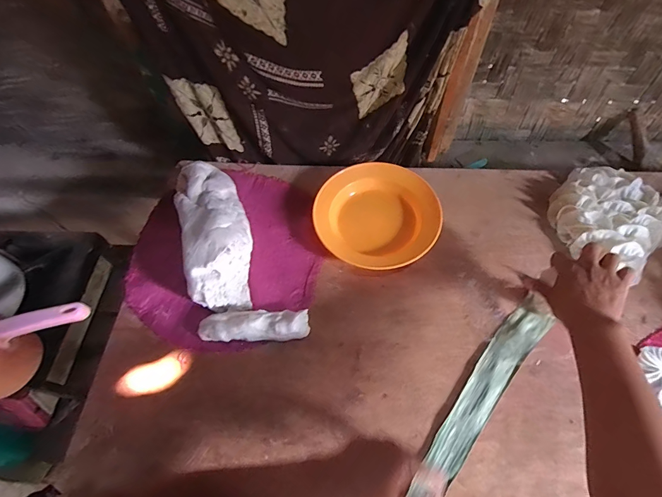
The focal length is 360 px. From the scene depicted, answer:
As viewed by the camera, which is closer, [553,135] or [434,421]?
[434,421]

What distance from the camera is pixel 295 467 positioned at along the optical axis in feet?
1.311

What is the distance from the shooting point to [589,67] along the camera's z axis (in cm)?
71.7

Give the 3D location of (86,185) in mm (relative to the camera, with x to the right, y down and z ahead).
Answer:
(-636, -163, 947)

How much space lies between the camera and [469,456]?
484 mm

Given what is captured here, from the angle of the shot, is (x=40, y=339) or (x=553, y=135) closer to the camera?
(x=40, y=339)

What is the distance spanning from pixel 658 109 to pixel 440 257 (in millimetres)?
622

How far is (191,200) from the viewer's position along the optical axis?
612 mm

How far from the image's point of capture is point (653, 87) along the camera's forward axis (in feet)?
2.428

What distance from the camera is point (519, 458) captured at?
48.7 centimetres

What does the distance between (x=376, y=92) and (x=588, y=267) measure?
419 mm

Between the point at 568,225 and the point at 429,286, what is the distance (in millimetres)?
273

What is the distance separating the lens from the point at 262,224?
67.1cm

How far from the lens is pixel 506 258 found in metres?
0.621

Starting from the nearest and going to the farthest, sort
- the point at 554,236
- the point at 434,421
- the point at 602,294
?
1. the point at 602,294
2. the point at 434,421
3. the point at 554,236

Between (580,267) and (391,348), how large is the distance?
0.922 ft

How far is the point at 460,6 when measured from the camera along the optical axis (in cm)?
49.1

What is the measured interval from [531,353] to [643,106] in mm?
630

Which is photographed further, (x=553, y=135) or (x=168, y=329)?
(x=553, y=135)

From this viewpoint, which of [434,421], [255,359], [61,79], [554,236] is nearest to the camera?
[434,421]

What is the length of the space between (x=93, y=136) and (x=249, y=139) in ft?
1.890

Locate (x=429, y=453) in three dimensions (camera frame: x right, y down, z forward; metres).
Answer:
(0.132, 0.273, 0.486)

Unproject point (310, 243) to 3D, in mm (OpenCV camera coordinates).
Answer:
(-37, -8, 650)
